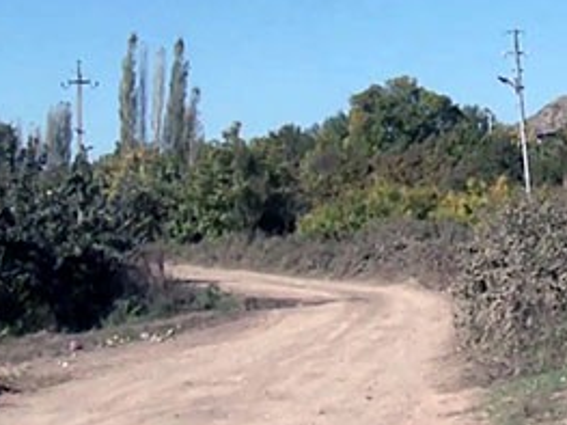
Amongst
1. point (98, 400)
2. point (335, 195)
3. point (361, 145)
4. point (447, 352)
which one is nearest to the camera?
point (98, 400)

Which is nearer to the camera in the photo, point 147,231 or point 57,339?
point 57,339

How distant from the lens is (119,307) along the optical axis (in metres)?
28.0

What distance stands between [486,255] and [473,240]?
6.95 ft

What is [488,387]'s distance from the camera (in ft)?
54.2

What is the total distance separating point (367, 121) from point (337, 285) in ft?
116

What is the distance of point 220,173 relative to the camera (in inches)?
2081

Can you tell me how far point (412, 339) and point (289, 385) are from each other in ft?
19.0

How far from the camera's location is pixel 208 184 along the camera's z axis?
176 ft

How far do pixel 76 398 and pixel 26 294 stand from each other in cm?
919

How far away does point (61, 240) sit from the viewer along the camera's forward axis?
27043 millimetres

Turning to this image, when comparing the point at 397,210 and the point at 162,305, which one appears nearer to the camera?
the point at 162,305

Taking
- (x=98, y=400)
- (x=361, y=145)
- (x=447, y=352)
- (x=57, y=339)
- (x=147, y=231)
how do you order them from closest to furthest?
(x=98, y=400), (x=447, y=352), (x=57, y=339), (x=147, y=231), (x=361, y=145)

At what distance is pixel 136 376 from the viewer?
20.0 metres

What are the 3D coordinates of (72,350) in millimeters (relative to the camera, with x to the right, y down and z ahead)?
(-3625, 2368, 24044)

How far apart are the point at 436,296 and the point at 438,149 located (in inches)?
910

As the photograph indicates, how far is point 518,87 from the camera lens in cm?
5721

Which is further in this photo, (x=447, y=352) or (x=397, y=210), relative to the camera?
(x=397, y=210)

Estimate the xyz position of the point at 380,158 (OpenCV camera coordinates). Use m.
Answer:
(3.91, -2.17, 56.36)

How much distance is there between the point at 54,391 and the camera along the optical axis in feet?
61.5

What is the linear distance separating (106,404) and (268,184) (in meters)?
35.8

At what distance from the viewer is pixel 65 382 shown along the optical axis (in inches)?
781

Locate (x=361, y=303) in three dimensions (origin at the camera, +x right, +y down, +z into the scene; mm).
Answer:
(1797, 2096, 32368)
